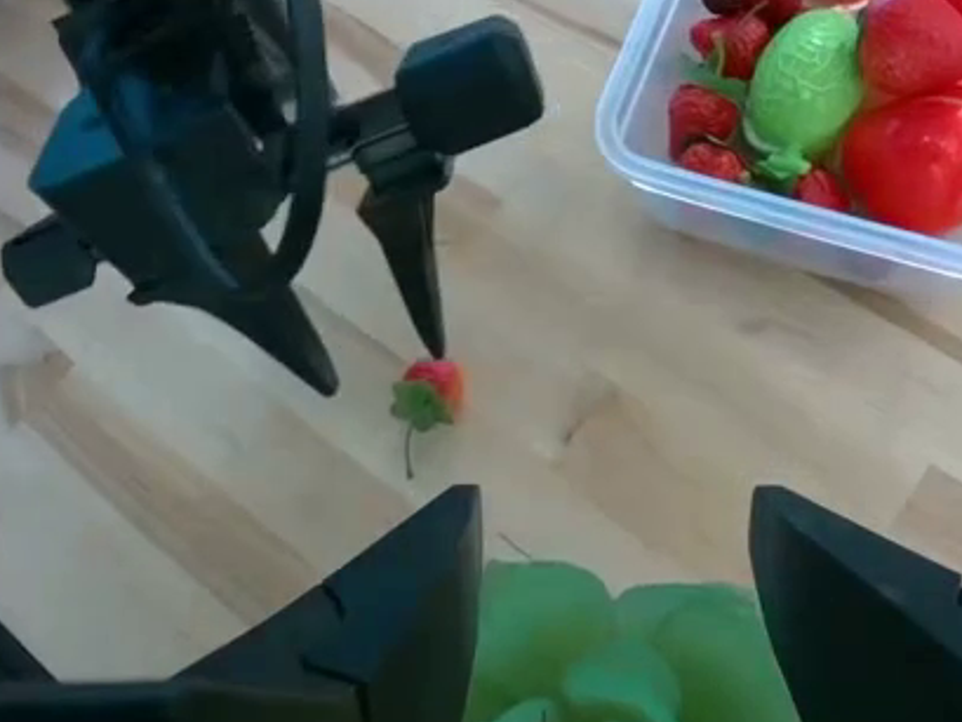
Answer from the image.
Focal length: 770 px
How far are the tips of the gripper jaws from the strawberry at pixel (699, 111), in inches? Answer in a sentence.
Measured at the fingertips, my distance to the strawberry at pixel (699, 111) is 10.2 inches.
